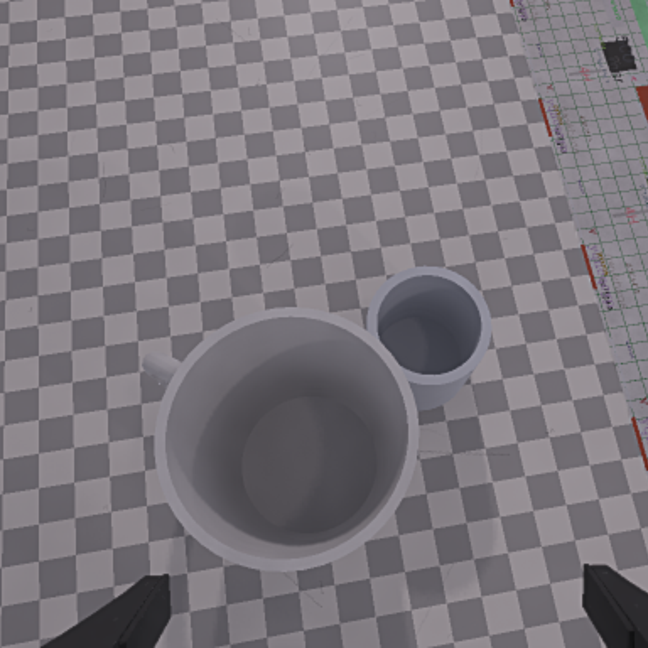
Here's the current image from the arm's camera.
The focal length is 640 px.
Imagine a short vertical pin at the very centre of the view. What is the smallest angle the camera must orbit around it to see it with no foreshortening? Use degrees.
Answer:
71
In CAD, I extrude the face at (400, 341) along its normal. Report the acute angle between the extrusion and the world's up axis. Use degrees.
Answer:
0
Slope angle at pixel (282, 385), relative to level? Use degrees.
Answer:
84
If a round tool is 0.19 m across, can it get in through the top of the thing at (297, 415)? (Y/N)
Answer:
N.
